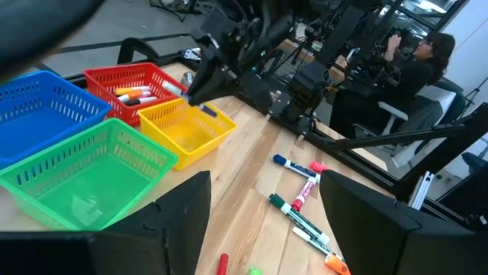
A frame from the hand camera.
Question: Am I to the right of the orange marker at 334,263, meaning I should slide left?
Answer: nope

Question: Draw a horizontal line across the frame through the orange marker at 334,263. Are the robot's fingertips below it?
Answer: nope

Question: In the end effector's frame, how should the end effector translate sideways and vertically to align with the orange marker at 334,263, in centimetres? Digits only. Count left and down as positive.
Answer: (-12.8, 25.6)

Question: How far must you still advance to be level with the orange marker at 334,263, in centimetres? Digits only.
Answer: 19.9

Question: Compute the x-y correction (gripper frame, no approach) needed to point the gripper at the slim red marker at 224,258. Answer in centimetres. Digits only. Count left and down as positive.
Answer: (3.7, 19.2)

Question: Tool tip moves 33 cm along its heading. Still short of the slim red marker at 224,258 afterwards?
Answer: nope

